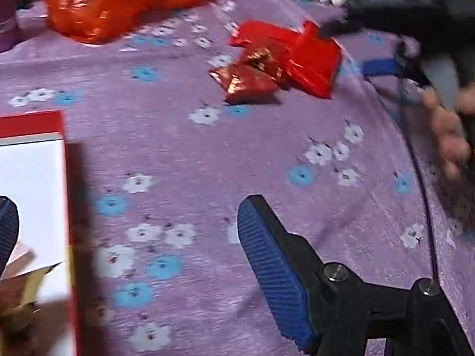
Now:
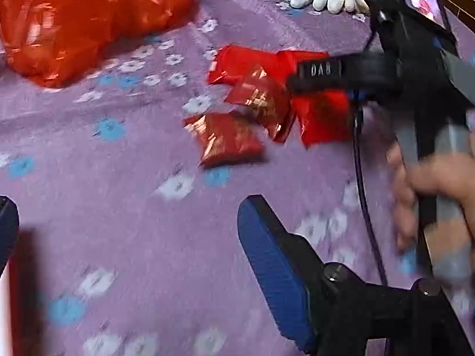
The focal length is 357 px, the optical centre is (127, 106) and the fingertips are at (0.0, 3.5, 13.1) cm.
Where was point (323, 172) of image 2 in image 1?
[326, 115]
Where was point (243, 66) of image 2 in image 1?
[261, 35]
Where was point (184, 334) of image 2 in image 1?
[219, 223]
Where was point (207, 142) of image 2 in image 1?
[230, 84]
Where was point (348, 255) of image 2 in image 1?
[352, 175]
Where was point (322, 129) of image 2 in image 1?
[324, 88]
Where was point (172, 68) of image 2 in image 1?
[197, 35]
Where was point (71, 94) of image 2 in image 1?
[109, 49]
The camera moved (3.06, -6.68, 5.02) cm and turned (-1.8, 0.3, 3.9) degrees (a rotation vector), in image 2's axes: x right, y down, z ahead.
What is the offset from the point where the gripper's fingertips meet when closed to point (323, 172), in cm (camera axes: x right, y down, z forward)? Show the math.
Same point in image 1: (326, 115)
Lens distortion: too large to triangulate
Depth by eye: about 25.2 cm
Right of the camera: about 15.8 cm
Down from the camera: about 5.4 cm
Offset = (right, down, depth) - fingertips = (15.8, 5.4, 25.2) - (0.0, 3.5, 13.1) = (15.8, 1.9, 12.1) cm
Would the fingertips close on that exact spot? no
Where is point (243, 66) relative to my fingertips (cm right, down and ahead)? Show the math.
Same point in image 1: (261, 35)
Lens distortion: too large to triangulate
Depth by eye: about 34.5 cm
Right of the camera: about 11.8 cm
Down from the camera: about -4.0 cm
Offset = (right, down, depth) - fingertips = (11.8, -4.0, 34.5) - (0.0, 3.5, 13.1) = (11.8, -7.5, 21.4) cm
Would the fingertips close on that exact spot? no
